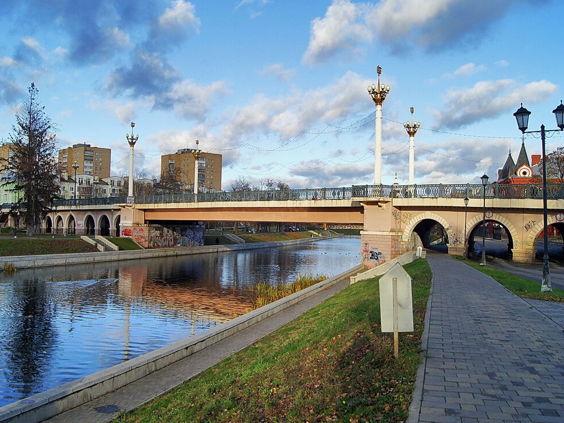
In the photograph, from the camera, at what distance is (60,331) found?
16054 millimetres

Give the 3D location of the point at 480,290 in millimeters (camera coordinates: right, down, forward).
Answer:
(6351, 2549, 14856)

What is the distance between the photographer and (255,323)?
14996mm

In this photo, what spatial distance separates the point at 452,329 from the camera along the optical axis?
360 inches

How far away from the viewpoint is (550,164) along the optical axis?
67.1 meters

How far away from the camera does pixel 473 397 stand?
5619mm

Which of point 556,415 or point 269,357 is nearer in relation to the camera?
point 556,415

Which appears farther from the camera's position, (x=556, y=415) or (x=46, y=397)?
(x=46, y=397)

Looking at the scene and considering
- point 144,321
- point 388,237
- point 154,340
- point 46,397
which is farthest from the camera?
point 388,237

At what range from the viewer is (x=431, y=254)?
33857mm

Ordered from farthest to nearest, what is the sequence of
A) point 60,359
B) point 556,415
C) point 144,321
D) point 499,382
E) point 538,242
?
point 538,242
point 144,321
point 60,359
point 499,382
point 556,415

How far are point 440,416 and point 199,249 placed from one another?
5225 centimetres

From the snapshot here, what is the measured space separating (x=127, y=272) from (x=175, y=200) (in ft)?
46.5

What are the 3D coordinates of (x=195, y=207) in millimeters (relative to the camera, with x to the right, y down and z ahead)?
(-8884, -376, 45824)

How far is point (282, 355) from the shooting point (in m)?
9.48

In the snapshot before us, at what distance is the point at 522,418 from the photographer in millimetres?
5073

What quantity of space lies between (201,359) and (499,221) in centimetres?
2457

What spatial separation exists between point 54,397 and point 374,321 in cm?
647

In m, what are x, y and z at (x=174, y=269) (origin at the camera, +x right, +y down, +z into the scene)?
(-9.31, 5.06, 38.44)

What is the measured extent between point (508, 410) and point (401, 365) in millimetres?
1743

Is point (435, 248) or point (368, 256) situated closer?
point (368, 256)

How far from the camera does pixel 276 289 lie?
2575 centimetres

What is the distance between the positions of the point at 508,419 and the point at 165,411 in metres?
5.06
